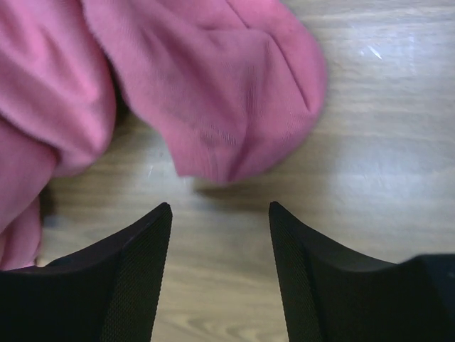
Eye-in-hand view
Lining my fingers up with the pink cloth at pixel [225, 75] takes a sideways move of 0.4 cm to the right.
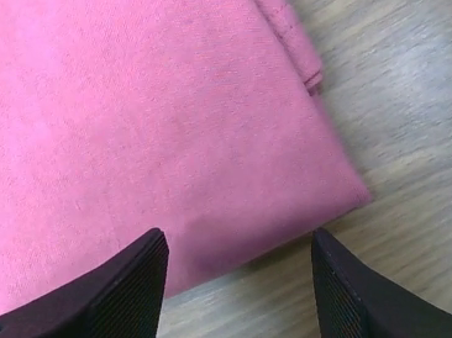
Lining my fingers up with the pink cloth at pixel [87, 70] takes a sideways move of 4.9 cm to the left.
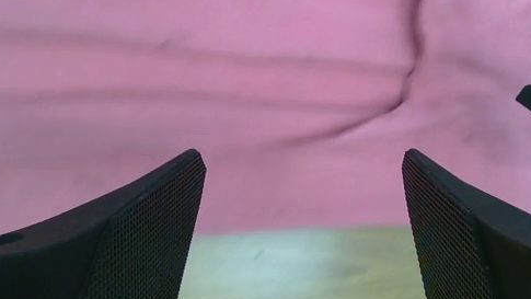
Lining my fingers up with the pink cloth at pixel [165, 3] takes a sideways move of 8.6 cm to the left.
